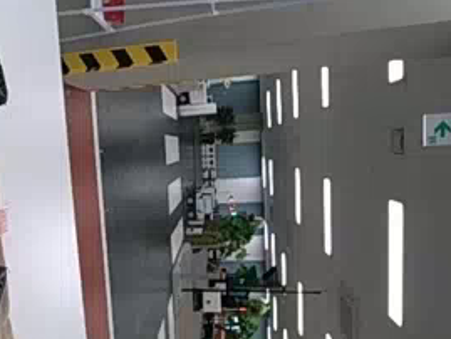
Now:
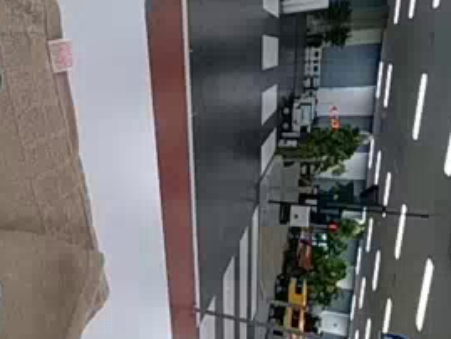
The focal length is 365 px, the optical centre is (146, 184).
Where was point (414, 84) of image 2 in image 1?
[291, 177]
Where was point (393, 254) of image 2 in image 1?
[297, 331]
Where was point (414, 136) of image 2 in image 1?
[298, 221]
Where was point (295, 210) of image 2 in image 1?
[207, 296]
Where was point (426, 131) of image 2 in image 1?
[306, 217]
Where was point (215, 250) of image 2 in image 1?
out of view
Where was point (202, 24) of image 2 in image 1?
[109, 125]
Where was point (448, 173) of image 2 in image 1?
[328, 253]
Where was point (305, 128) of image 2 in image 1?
[209, 216]
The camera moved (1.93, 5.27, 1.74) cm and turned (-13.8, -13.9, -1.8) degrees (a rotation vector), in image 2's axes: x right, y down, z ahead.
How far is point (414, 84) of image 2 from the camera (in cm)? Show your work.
Same point in image 1: (291, 177)
Lens distortion: too large to triangulate
Estimated depth: about 759.0 cm
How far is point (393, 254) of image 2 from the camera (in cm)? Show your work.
Same point in image 1: (297, 331)
Lens distortion: small
With the camera's turn undone = (297, 331) rotated by (13.8, 13.9, 1.8) degrees = (395, 255)
Parallax in x = 395 - 393 = 2 px, too small to triangulate
Estimated depth: about 821.4 cm
